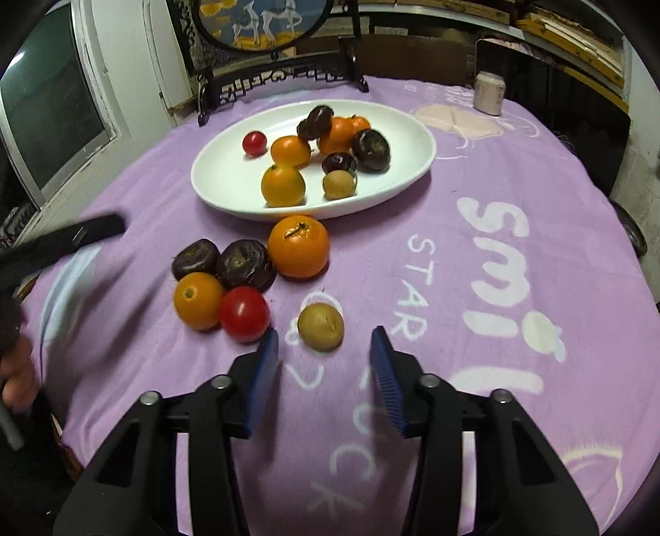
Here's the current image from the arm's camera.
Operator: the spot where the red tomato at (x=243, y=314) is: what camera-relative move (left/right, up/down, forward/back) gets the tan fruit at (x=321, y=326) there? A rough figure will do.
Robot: left by 42 mm, up by 5 mm, forward by 3 mm
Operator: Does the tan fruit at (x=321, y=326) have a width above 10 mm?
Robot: yep
